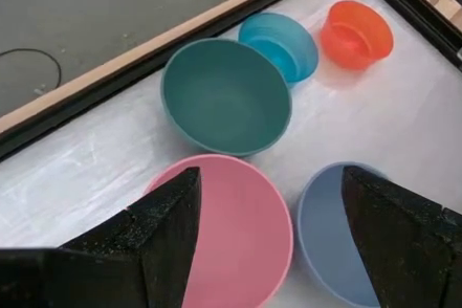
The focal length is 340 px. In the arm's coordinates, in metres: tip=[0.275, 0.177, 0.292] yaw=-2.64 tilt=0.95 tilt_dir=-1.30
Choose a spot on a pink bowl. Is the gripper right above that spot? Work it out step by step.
Pink bowl: pixel (234, 236)
Where the gripper would land: (165, 288)
Error right in the picture: about 0.064 m
Error up in the picture: about 0.050 m
Picture right, in the arm's axes = (cos(yaw), sin(yaw)) = (cos(-2.64), sin(-2.64)) = (-0.877, -0.481)
Picture up, in the arm's axes = (-sin(yaw), cos(yaw)) = (0.481, -0.877)
Move = error right * picture right + error up * picture up = 0.064 * (-0.877, -0.481) + 0.050 * (0.481, -0.877) = (-0.032, -0.075) m
New position = tip + move = (0.275, 0.177) + (-0.032, -0.075) = (0.243, 0.102) m
Distance to move = sqrt((-0.032)^2 + (-0.075)^2) = 0.082 m
Lined up (within 0.02 m)? 0.082 >= 0.02, so no
